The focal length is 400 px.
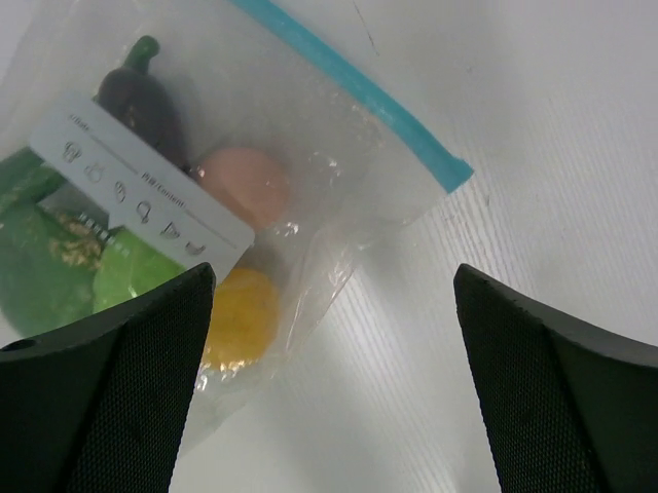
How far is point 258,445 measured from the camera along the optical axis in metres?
0.314

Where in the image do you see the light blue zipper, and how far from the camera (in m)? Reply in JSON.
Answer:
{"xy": [350, 86], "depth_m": 0.276}

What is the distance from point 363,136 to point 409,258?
3.66 inches

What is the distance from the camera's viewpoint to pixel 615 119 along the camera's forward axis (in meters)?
0.260

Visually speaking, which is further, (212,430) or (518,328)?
(212,430)

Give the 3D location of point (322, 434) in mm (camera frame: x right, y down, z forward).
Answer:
(1, 159, 307)

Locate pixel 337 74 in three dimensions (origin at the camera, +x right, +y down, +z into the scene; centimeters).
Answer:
(1.1, -11.1, 27.5)

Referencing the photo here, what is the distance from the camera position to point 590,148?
0.263 meters

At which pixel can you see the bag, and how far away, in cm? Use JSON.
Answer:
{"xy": [339, 196], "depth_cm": 28.6}

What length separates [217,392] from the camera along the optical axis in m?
0.312

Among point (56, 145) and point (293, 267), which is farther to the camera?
point (293, 267)

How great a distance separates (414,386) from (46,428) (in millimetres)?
273

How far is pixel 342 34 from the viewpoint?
0.899 feet

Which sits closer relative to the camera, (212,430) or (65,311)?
(65,311)

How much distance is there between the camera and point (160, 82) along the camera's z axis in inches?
11.18

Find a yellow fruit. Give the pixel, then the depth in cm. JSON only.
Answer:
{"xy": [242, 317], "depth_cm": 24.4}

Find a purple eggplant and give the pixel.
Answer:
(145, 98)

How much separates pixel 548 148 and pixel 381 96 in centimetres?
12.0

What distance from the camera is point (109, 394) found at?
0.253ft

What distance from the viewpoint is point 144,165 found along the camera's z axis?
0.676 feet

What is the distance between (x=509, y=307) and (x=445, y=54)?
0.223 meters
